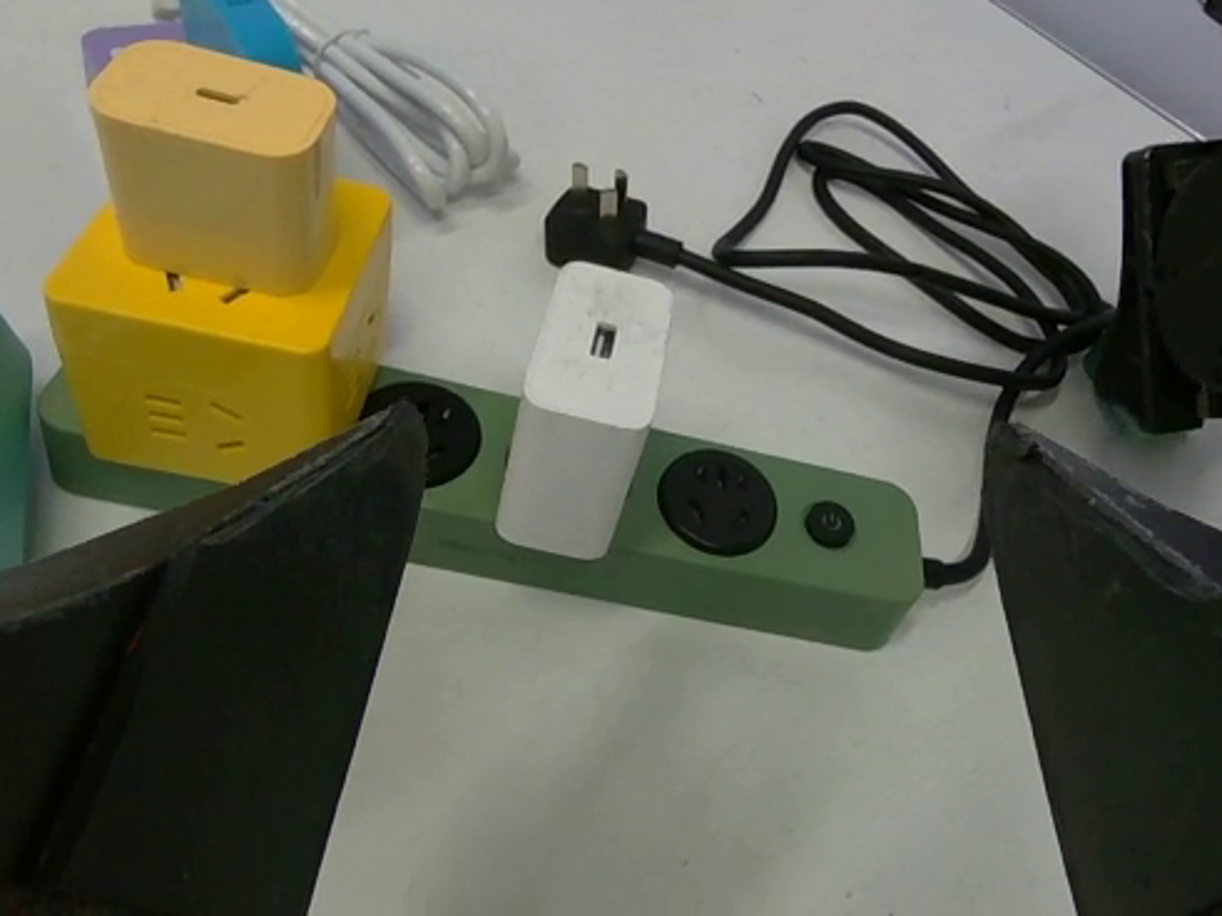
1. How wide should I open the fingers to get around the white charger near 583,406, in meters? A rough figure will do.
Approximately 0.03 m
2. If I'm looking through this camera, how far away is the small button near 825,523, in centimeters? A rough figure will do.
Approximately 29 cm
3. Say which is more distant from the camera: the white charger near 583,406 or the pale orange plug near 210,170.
The white charger
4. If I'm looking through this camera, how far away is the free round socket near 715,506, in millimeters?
Approximately 287 mm
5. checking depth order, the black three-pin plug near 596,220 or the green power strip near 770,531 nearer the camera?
The green power strip
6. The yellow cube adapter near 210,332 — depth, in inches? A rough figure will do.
Approximately 8 in
